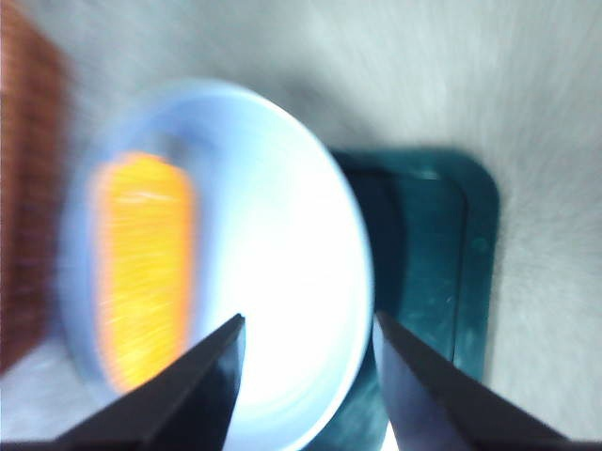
How far does the wicker basket at <28, 188> sit to either side of the jaws in centimeters? A rough figure will do. Use a full sentence. Centering the tool tip on the wicker basket at <28, 188> calls for a sideways translation of 19 cm left.
Which way should I jog the tool to line it up with the light-blue plate at <283, 283>, left or right? Use a full sentence. In this image, the light-blue plate at <283, 283> sits on the gripper's left.
sideways offset the flat black tray at <442, 255> vs gripper
[centimeters] A rough figure will do. Use a full sentence. With respect to the gripper tips, the lateral displacement of the flat black tray at <442, 255> is 6 cm right.
For alignment with the yellow-orange corn at <142, 264>, would you move the gripper left or right? Use a full sentence. Relative to the gripper, the yellow-orange corn at <142, 264> is on the left.
How much farther forward along the gripper's axis is the flat black tray at <442, 255> than the fingertips in centimeters? A rough figure will do. Use a full sentence. The axial distance from the jaws to the flat black tray at <442, 255> is 7 cm.
